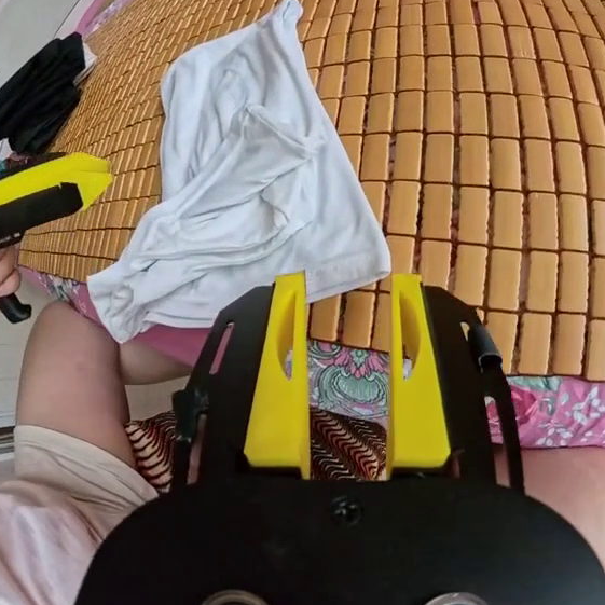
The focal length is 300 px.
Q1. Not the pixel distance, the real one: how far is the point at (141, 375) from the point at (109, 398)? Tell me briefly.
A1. approx 0.147 m

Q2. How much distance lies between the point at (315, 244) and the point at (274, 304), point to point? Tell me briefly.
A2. The distance is about 0.125 m.

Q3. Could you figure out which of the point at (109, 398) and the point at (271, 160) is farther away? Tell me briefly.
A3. Looks like the point at (109, 398).

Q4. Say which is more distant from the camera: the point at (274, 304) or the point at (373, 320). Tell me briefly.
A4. the point at (373, 320)

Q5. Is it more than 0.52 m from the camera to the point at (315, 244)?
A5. no

